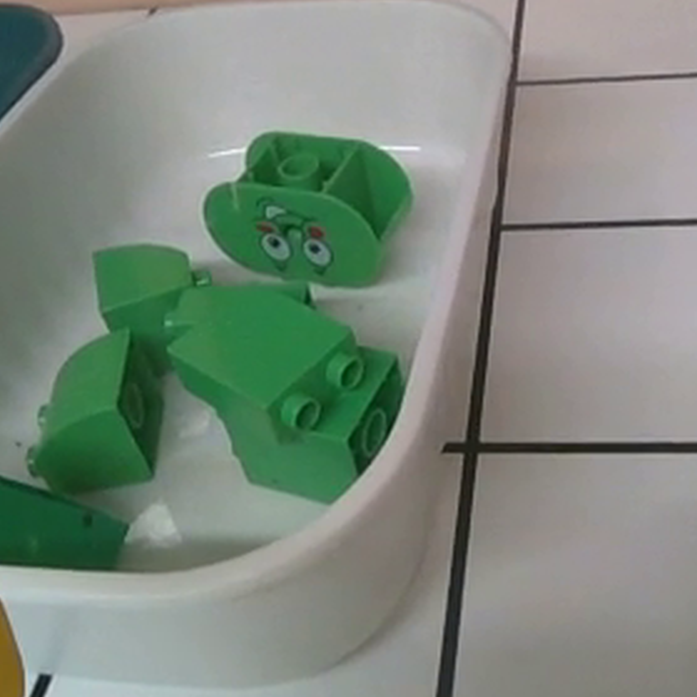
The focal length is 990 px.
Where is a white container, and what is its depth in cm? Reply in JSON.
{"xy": [240, 588], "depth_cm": 18.1}
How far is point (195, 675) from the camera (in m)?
0.225
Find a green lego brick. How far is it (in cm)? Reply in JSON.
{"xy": [103, 414], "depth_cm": 26.0}
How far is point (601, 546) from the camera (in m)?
0.252
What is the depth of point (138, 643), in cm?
20.6
